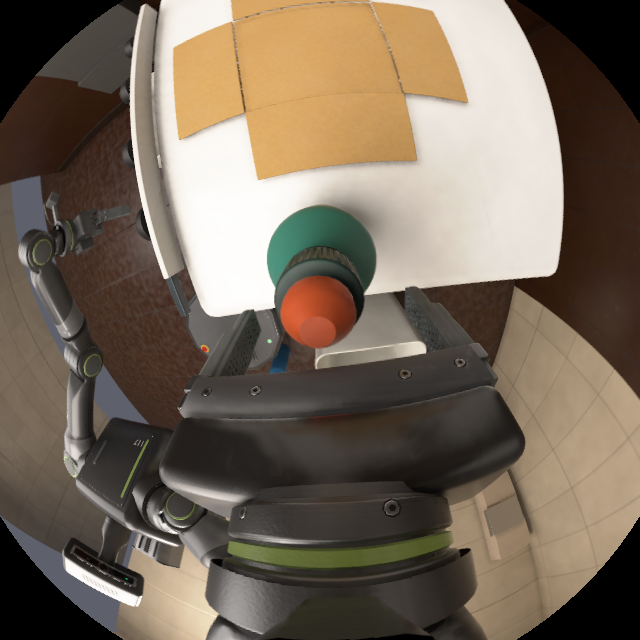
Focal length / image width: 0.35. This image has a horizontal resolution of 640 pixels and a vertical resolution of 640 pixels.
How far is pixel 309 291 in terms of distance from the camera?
0.243ft

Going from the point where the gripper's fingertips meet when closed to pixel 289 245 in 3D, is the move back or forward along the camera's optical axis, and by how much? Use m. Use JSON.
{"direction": "back", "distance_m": 0.042}

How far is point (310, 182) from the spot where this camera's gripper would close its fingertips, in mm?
154

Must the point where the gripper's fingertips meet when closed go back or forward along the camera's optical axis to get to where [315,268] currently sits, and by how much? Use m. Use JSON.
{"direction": "back", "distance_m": 0.079}

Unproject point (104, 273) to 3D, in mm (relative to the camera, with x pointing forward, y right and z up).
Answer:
(1122, -1616, 349)

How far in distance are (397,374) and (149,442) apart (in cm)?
54.2

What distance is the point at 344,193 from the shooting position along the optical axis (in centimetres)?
22.3

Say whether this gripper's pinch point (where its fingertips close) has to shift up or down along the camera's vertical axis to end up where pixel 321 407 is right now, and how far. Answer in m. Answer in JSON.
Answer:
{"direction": "down", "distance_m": 0.034}

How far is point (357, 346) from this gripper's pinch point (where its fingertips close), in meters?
0.569

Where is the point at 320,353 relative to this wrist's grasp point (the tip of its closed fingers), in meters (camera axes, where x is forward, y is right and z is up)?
(0.563, -0.006, -0.116)

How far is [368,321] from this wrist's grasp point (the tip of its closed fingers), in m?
0.691

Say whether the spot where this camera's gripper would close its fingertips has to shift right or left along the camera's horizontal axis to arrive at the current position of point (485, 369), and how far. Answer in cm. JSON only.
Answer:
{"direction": "right", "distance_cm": 4.8}

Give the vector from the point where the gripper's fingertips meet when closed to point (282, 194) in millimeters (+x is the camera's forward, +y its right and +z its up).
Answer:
(61, -49, 133)

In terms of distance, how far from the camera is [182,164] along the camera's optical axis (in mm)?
197

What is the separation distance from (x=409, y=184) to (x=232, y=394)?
0.868 feet

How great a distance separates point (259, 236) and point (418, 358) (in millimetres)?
234

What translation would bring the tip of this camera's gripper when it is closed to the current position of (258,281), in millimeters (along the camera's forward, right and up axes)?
(114, -86, 41)

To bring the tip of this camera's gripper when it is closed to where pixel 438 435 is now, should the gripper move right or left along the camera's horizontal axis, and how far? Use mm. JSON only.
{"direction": "right", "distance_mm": 22}

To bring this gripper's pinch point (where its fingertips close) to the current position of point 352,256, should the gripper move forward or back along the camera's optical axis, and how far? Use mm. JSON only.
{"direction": "back", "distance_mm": 44}

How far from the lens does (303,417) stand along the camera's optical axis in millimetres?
64
